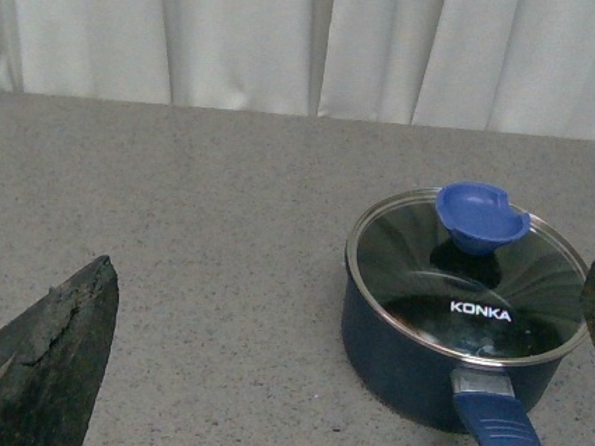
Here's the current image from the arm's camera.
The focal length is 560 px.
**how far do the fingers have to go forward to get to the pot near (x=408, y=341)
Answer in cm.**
16.0 cm

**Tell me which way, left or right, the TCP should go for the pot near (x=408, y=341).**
Right

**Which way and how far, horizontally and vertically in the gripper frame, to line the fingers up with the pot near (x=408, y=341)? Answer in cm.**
Right by 5.8 cm, down by 18.6 cm

